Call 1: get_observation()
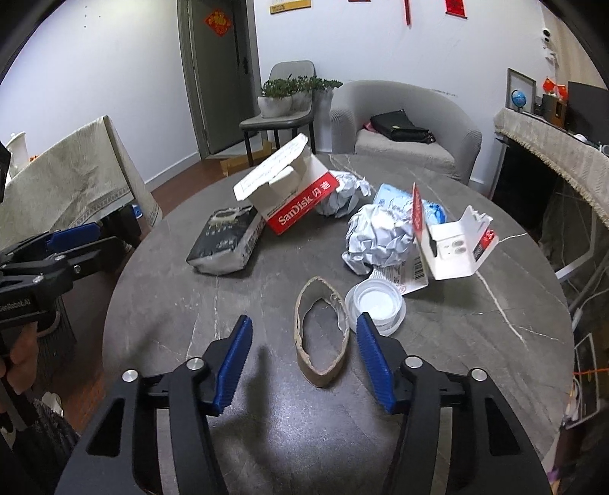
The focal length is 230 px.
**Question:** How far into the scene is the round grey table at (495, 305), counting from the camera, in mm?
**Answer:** Roughly 139 mm.

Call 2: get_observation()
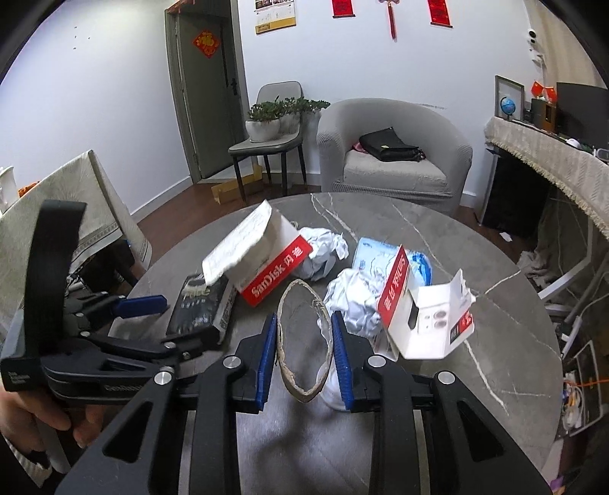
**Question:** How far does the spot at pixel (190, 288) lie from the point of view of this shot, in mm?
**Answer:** Roughly 198 mm.

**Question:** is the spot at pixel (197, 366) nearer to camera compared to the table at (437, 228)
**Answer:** Yes.

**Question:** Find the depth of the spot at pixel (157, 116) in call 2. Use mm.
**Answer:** Roughly 1549 mm.

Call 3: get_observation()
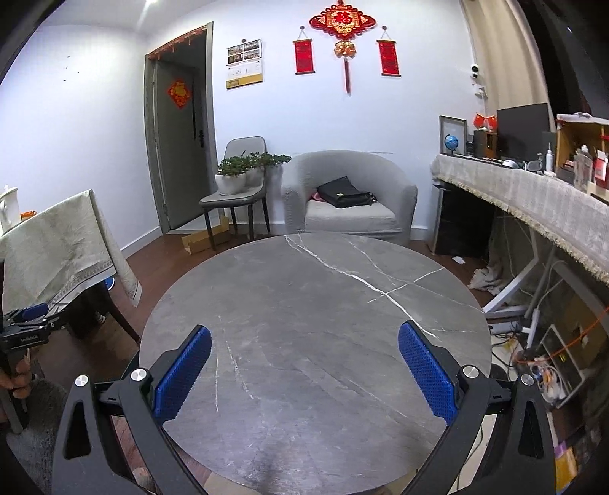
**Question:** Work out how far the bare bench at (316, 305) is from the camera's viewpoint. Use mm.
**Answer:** Roughly 305 mm.

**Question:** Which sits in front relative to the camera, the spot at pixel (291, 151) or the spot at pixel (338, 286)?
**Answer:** The spot at pixel (338, 286).

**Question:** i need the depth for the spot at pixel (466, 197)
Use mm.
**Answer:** Roughly 1248 mm.

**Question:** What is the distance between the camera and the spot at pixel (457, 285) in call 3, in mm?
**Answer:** Roughly 313 mm.

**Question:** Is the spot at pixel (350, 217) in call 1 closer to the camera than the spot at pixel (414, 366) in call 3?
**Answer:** No.

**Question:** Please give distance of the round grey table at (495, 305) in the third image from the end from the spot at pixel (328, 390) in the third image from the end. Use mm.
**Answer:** Roughly 147 mm.

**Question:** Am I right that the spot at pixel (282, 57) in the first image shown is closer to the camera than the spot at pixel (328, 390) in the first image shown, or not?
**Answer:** No.

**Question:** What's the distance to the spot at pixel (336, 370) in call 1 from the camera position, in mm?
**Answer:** Roughly 116 mm.

